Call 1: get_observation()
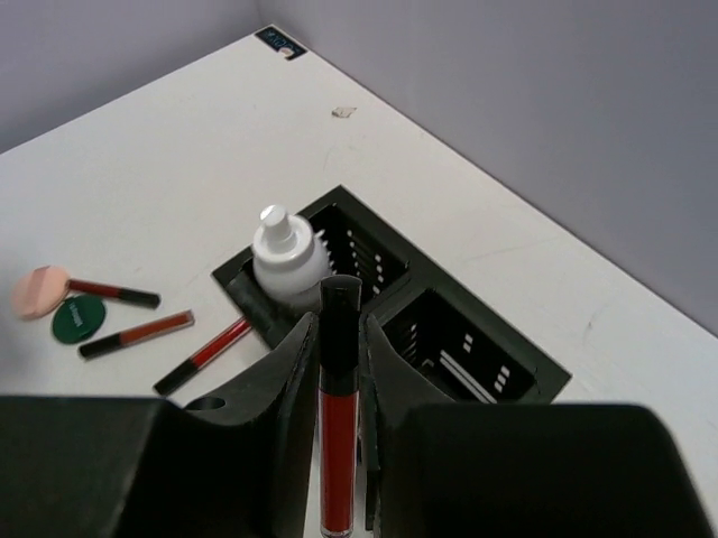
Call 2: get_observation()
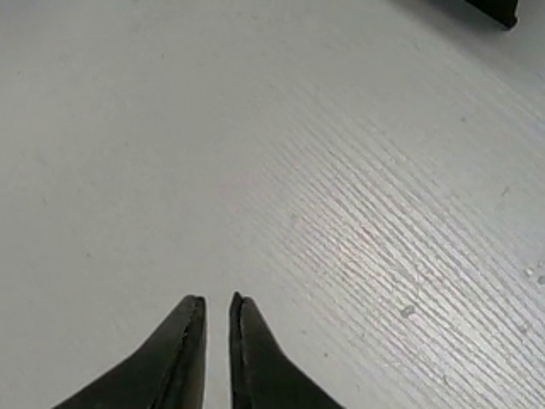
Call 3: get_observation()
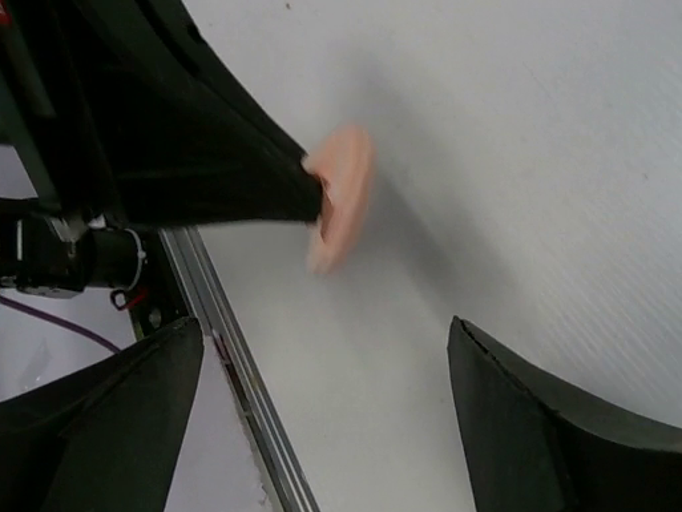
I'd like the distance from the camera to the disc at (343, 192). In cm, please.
17.3 centimeters.
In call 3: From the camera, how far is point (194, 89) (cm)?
17.9 centimeters.
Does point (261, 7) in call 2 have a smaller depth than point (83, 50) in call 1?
Yes.
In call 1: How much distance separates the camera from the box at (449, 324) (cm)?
26.1 centimeters.
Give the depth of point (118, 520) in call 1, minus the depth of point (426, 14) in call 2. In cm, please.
-30.1 centimeters.
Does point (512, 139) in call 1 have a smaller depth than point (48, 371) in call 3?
Yes.
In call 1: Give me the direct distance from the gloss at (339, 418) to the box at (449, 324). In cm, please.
13.5 centimeters.
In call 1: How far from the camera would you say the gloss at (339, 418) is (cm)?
14.1 centimeters.
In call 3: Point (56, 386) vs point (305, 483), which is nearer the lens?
Point (56, 386).
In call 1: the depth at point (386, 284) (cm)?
30.2 centimeters.
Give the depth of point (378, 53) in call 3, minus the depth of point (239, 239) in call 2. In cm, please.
5.2 centimeters.
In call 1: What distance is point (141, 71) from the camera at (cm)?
66.6 centimeters.
